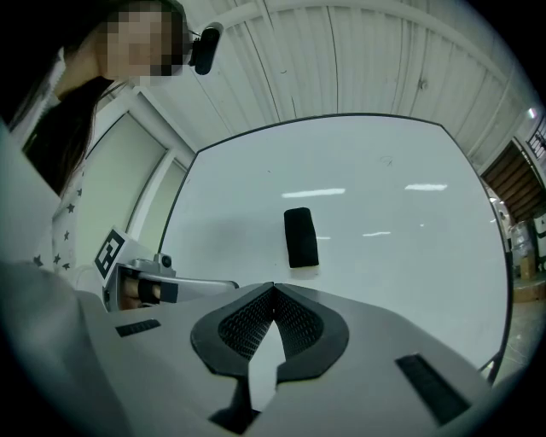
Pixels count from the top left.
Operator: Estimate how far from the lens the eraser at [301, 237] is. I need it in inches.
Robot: 9.6 inches
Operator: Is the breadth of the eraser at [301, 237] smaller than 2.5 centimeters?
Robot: nope
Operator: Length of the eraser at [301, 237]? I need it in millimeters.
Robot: 117 millimeters
